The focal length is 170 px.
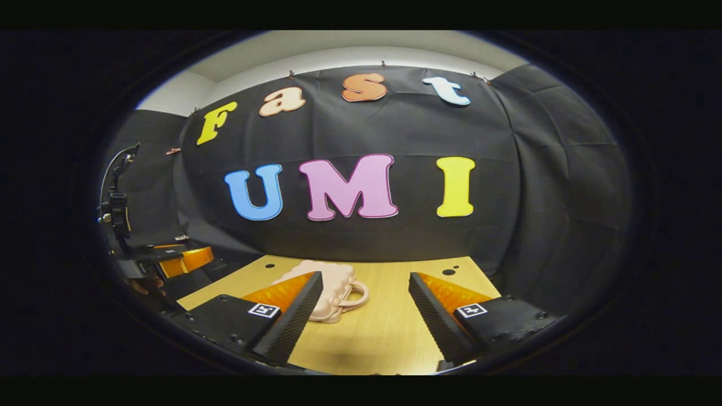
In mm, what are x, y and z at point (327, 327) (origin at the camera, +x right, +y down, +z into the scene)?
(-100, 371, 385)

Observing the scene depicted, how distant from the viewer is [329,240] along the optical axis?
730 mm

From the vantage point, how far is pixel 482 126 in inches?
18.44

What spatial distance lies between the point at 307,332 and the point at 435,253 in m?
0.634

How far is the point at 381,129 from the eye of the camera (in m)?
0.548

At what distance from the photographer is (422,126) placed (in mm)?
523

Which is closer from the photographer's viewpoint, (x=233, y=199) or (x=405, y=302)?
(x=405, y=302)

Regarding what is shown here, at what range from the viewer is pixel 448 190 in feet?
1.956

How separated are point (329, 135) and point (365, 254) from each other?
1.900ft

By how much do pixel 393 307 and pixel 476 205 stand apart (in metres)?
0.564

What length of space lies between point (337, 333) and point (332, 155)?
0.682 metres

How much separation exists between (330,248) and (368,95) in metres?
0.771

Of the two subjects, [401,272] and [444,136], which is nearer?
[444,136]

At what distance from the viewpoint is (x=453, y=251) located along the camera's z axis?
69.1cm

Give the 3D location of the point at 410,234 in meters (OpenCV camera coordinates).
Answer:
(0.200, 0.082, 0.679)

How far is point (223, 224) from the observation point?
0.663m

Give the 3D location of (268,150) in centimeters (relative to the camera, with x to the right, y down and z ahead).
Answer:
(-41.4, -33.5, 61.4)

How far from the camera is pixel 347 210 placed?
2.180ft

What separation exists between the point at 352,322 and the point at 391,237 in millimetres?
411

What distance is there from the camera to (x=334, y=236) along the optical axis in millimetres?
719
